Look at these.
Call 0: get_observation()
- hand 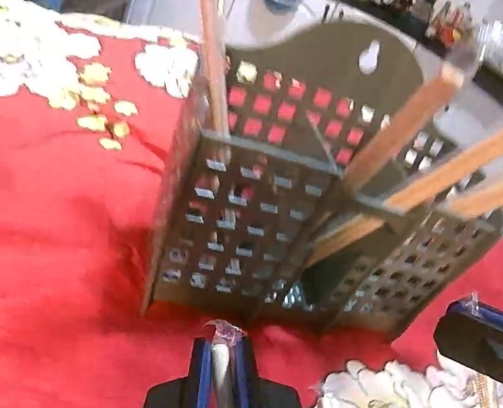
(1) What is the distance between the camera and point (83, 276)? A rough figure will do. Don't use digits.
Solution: eight inches
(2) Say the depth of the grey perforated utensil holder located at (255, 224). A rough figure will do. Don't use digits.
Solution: seven inches
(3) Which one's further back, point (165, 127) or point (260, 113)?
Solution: point (165, 127)
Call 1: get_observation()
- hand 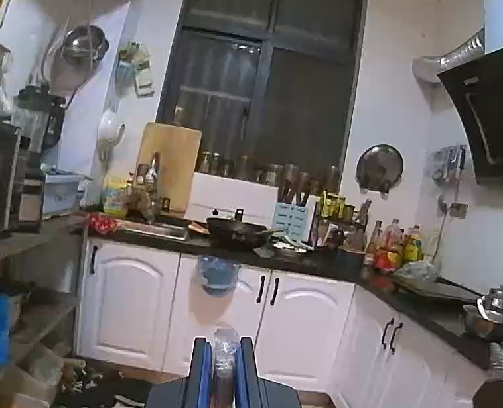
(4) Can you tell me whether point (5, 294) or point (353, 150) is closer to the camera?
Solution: point (5, 294)
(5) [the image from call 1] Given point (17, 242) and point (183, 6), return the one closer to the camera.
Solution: point (17, 242)
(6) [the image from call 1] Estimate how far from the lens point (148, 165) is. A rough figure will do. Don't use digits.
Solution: seventy-six inches
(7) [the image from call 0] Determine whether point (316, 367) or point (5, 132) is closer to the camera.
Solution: point (316, 367)
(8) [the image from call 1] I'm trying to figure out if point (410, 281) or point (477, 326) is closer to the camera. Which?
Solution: point (477, 326)
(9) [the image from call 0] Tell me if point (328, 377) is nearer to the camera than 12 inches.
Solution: yes
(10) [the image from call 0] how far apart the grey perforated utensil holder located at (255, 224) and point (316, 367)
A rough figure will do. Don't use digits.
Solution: four inches
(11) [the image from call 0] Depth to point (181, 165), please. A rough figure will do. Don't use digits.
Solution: seven inches
